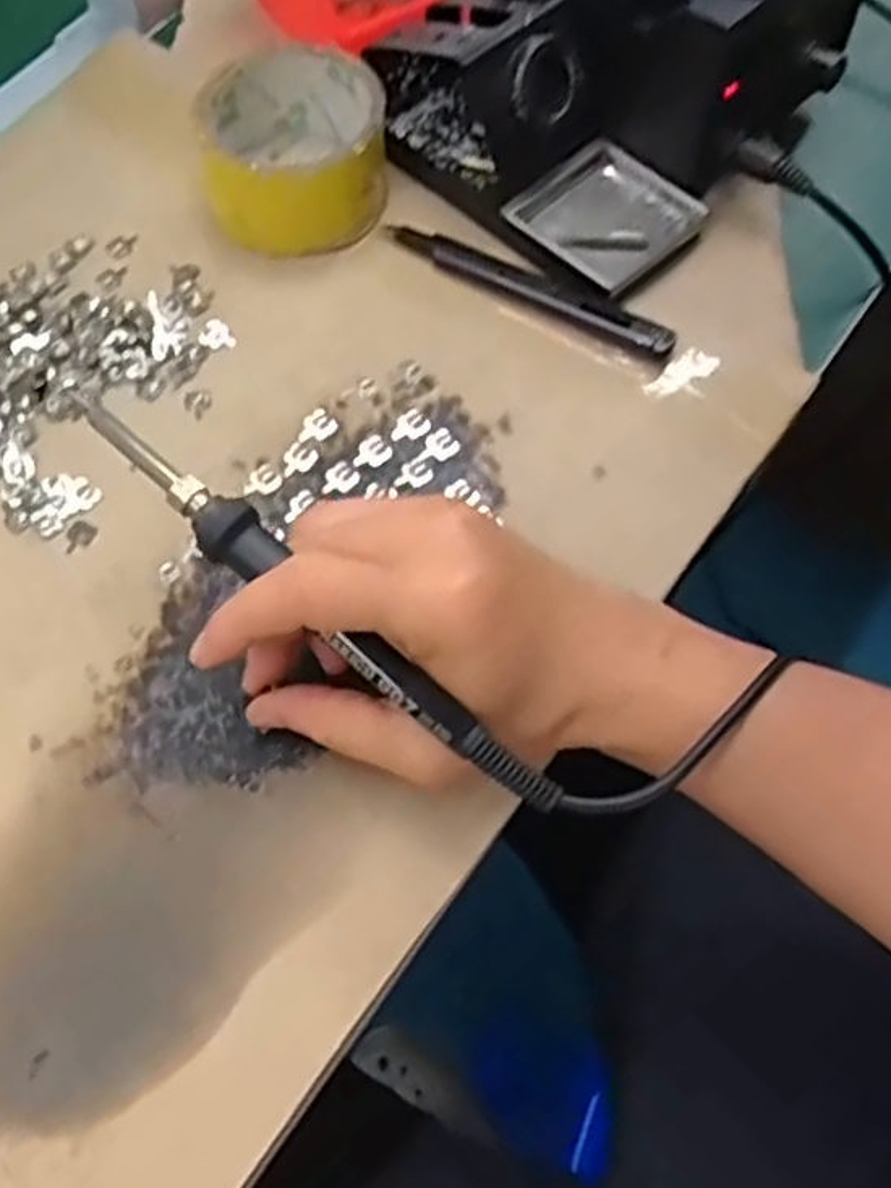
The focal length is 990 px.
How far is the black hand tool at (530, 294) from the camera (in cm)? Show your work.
Opposite edges: (386, 231), (673, 352)
True size across the line of sight ~ 13.9 cm
Size in the image = sqrt((673 - 386)**2 + (352 - 231)**2) = 311 px
Distance = focal length * true size / size in the image = 990 * 13.9 / 311 = 44.2 cm
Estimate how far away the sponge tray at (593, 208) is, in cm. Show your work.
Opposite edges: (502, 215), (708, 208)
True size across the line of sight ~ 9.4 cm
Size in the image = sqrt((708 - 502)**2 + (215 - 208)**2) = 206 px
Distance = focal length * true size / size in the image = 990 * 9.4 / 206 = 45.2 cm
